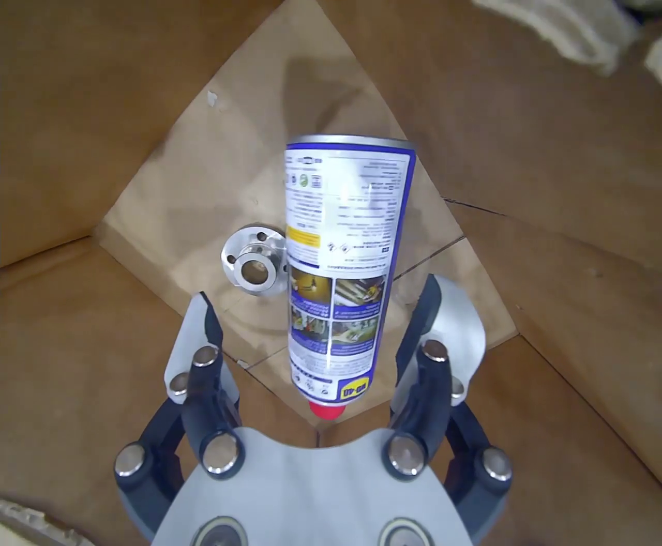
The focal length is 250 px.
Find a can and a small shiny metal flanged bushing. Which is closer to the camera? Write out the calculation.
Can: pixel (348, 186), depth ≈ 10.5 cm
Small shiny metal flanged bushing: pixel (254, 256), depth ≈ 17.9 cm
Depths: 10.5 < 17.9
Closer to the camera: can
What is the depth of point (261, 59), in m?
0.141
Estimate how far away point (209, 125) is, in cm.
15.8
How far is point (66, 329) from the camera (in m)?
0.148
